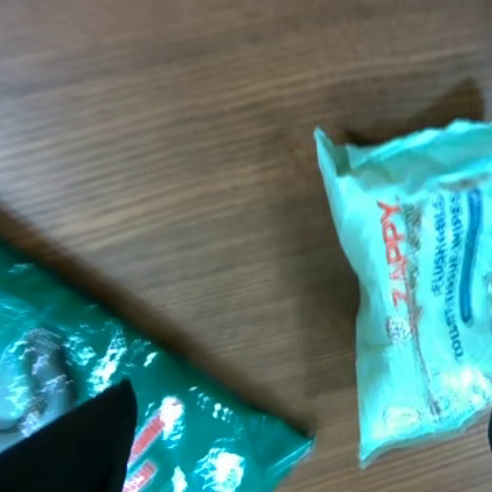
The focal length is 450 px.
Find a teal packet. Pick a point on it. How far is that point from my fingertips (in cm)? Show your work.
Where the fingertips would meet: pixel (312, 407), depth: about 9.5 cm
Teal packet: pixel (433, 192), depth: about 13.2 cm
Ahead = object depth - fingertip depth = 13.2 - 9.5 = 3.7 cm
Right of the fingertips: about 3.6 cm
Down from the fingertips: about -5.0 cm
Total distance = sqrt(ahead^2 + right^2 + down^2) = sqrt(3.7^2 + 3.6^2 + (-5.0)^2) = 7.2 cm
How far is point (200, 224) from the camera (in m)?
0.16
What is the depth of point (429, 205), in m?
0.13
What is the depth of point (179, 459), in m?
0.17
